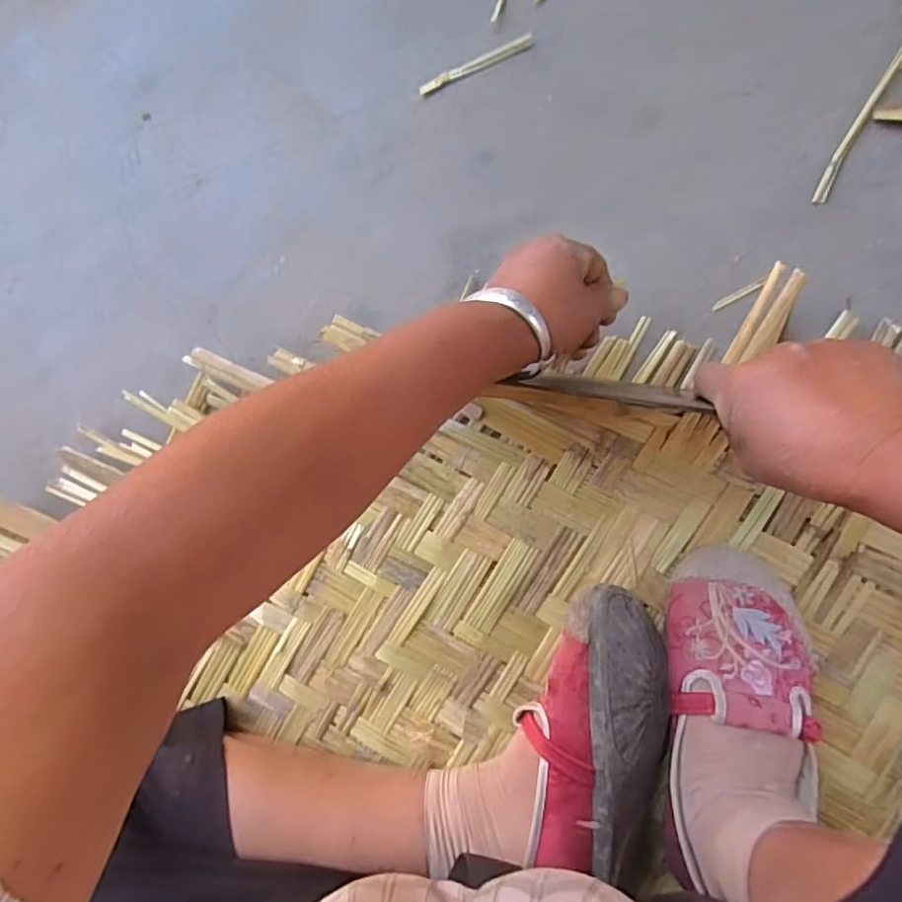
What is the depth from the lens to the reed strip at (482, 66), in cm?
44.7
